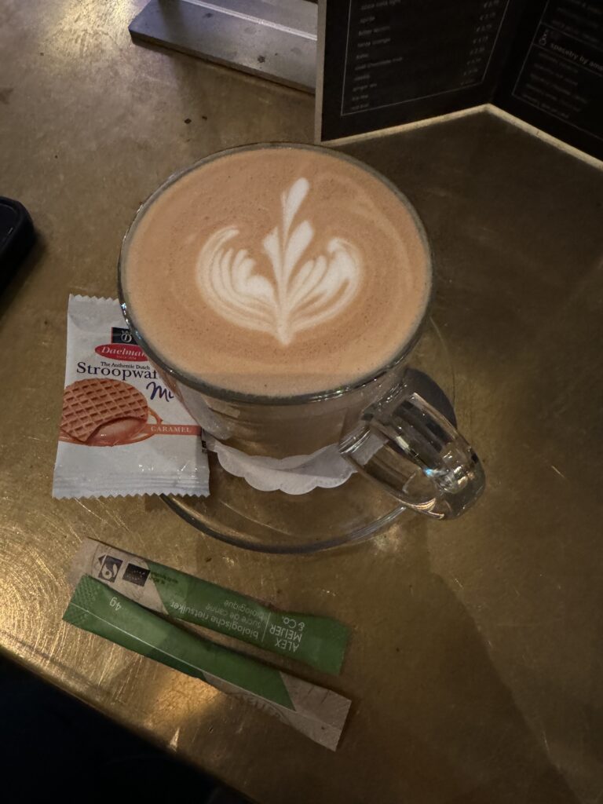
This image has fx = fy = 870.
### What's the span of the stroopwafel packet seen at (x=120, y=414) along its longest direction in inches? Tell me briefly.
3.0 inches or so.

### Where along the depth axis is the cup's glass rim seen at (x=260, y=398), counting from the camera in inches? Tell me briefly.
Estimated at 10.0 inches.

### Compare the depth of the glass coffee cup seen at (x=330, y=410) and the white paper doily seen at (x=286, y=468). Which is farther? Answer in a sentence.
It's the white paper doily.

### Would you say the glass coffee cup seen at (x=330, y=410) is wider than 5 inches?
No

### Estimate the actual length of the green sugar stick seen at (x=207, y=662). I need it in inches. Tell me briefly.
3.8 inches.

